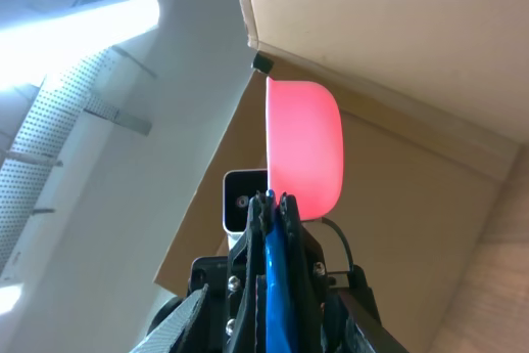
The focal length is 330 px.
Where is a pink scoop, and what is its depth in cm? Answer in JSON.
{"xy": [303, 121], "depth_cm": 13.7}
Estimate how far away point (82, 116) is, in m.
1.90
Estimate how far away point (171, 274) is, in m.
0.92
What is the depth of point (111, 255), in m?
2.17
